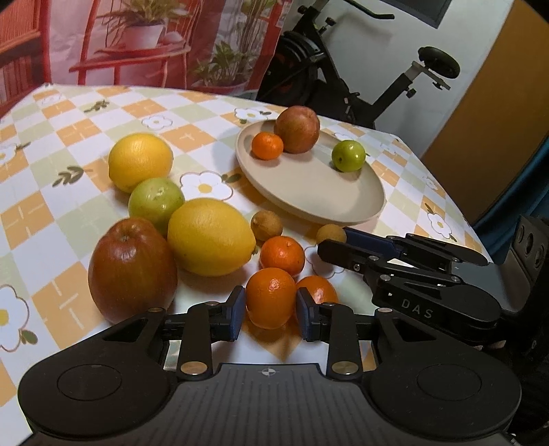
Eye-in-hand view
Of the two, the spot at pixel (234, 80) and the spot at pixel (417, 291), which one is farther back?
the spot at pixel (234, 80)
Give the depth of the spot at pixel (238, 157) relative to the camera.
about 25.7 cm
delta depth the spot at pixel (296, 251) vs the spot at pixel (242, 361)?
about 3.7 cm
If I'm looking through this camera, how far away is the spot at pixel (387, 401)?
about 4.5 cm
